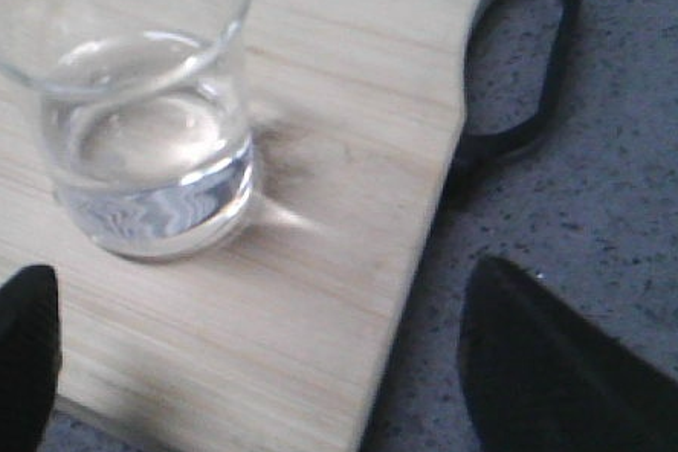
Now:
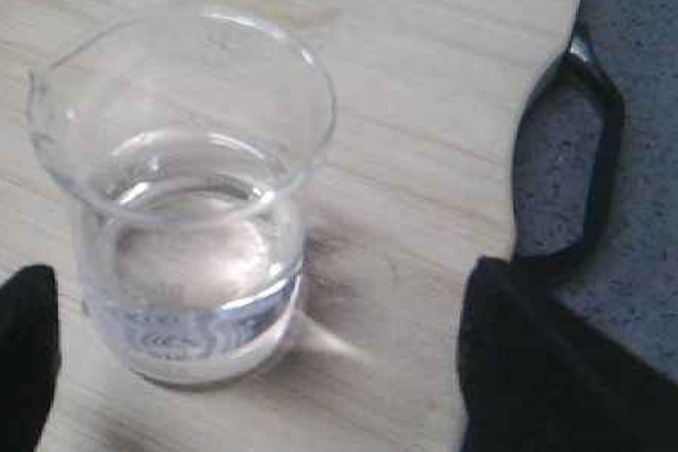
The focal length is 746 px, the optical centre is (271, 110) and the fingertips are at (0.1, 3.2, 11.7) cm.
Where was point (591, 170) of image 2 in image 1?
[549, 56]
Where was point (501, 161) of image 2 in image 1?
[454, 50]
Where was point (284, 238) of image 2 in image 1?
[227, 117]
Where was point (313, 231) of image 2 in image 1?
[272, 123]
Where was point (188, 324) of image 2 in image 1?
[143, 196]
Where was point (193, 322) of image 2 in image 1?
[147, 194]
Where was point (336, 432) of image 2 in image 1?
[290, 292]
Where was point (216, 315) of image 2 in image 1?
[167, 187]
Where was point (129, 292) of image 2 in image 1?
[90, 175]
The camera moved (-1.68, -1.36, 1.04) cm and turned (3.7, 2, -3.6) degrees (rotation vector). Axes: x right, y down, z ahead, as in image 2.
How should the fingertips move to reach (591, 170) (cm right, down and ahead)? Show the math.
Same point in image 1: (549, 56)
Lens distortion: small
With the camera's turn undone = (549, 56) rotated by (-3.7, -2, 3.6) degrees = (521, 121)
Parallax in x = 521 - 591 = -70 px
Pixels from centre = 521 - 271 = 250 px
Depth = (focal length · move right - pixels from centre · move ahead) / parallax = (746 · (-1.68) - 250 · 1.04) / (-70) = (-1253.28 - 260) / (-70) = -1513.28 / (-70) = 21.6 cm
Right of the camera = (x - centre x) · depth / focal length = (591 - 271) · 21.6 / 746 = 9.3 cm
Down from the camera = (y - centre y) · depth / focal length = (170 - 110) · 21.6 / 746 = 1.7 cm
Offset = (right, down, depth) - fingertips = (9.3, 1.7, 21.6) - (0.1, 3.2, 11.7) = (9.2, -1.5, 9.9) cm
Would closing now pinch that exact spot? no
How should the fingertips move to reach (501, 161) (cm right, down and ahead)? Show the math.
Same point in image 1: (454, 50)
Lens distortion: small
With the camera's turn undone = (454, 50) rotated by (-3.7, -2, 3.6) degrees = (428, 109)
Parallax in x = 428 - 501 = -73 px
Pixels from centre = 428 - 271 = 157 px
Depth = (focal length · move right - pixels from centre · move ahead) / parallax = (746 · (-1.68) - 157 · 1.04) / (-73) = (-1253.28 - 163.28) / (-73) = -1416.56 / (-73) = 19.4 cm
Right of the camera = (x - centre x) · depth / focal length = (501 - 271) · 19.4 / 746 = 6.0 cm
Down from the camera = (y - centre y) · depth / focal length = (161 - 110) · 19.4 / 746 = 1.3 cm
Offset = (right, down, depth) - fingertips = (6.0, 1.3, 19.4) - (0.1, 3.2, 11.7) = (5.9, -1.9, 7.7) cm
Would closing now pinch that exact spot? no
